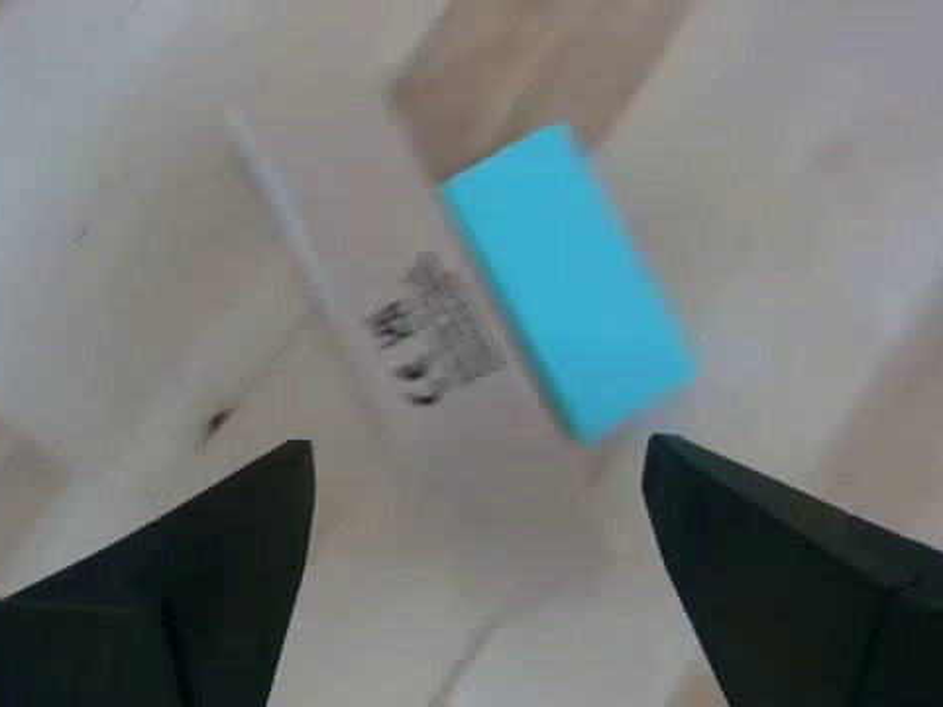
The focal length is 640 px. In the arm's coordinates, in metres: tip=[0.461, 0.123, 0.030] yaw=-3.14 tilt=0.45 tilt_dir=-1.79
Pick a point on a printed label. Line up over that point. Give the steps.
Printed label: pixel (454, 326)
Spot straight below the gripper: (450, 453)
Offset right in the picture ≈ 0.000 m
Offset up in the picture ≈ 0.028 m
Picture right, in the arm's axes = (cos(yaw), sin(yaw)) = (cos(-3.14), sin(-3.14)) = (-1.000, -0.002)
Picture up, in the arm's axes = (-sin(yaw), cos(yaw)) = (0.002, -1.000)
Move = offset right × picture right + offset up × picture up = 0.000 × (-1.000, -0.002) + 0.028 × (0.002, -1.000) = (0.000, -0.028) m
Target = tip + move = (0.461, 0.123) + (0.000, -0.028) = (0.461, 0.095) m
Distance to move = √(0.000² + (-0.028)²) = 0.028 m
Already lined up (within 0.02 m)? 0.028 ≥ 0.02, so no
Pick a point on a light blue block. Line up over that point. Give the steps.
Light blue block: pixel (570, 285)
Spot straight below the gripper: (450, 453)
Offset right in the picture ≈ 0.023 m
Offset up in the picture ≈ 0.036 m
Picture right, in the arm's axes = (cos(yaw), sin(yaw)) = (cos(-3.14), sin(-3.14)) = (-1.000, -0.002)
Picture up, in the arm's axes = (-sin(yaw), cos(yaw)) = (0.002, -1.000)
Move = offset right × picture right + offset up × picture up = 0.023 × (-1.000, -0.002) + 0.036 × (0.002, -1.000) = (-0.023, -0.036) m
Target = tip + move = (0.461, 0.123) + (-0.023, -0.036) = (0.438, 0.087) m
Distance to move = √((-0.023)² + (-0.036)²) = 0.043 m
Already lined up (within 0.02 m)? 0.043 ≥ 0.02, so no
